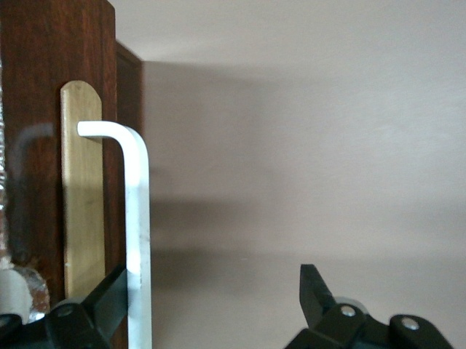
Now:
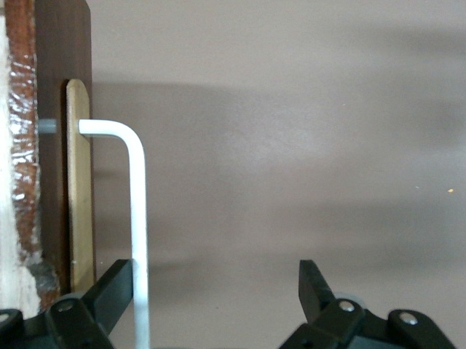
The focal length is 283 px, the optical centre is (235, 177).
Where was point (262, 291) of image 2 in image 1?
[423, 306]
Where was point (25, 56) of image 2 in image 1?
moved
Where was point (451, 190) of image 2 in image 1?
out of view
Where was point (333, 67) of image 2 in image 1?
out of view
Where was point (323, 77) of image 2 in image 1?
out of view
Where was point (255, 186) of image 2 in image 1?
[418, 181]
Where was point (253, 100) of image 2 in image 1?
[418, 77]
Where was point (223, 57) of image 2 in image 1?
[381, 29]
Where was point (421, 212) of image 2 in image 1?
out of view
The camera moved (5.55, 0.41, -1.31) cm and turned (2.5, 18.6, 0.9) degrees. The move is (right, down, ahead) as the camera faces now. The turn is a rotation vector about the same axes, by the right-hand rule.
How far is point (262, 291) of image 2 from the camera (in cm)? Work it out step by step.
In image 1: (423, 306)
Lens distortion: small
With the camera's turn undone = (423, 306) rotated by (-2.5, -18.6, -0.9) degrees = (315, 300)
Shift in x = 315 - 262 = 53 px
Pixels from centre = 315 - 235 = 80 px
Depth = (focal length * move right - pixels from centre * move ahead) / shift = (283 * 5.55 - 80 * (-1.31)) / 53 = (1570.65 - (-104.8)) / 53 = 1675.45 / 53 = 31.6 cm
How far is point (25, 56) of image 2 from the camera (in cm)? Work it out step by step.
In image 1: it moved, so can't triangulate
Estimated depth: about 10.7 cm
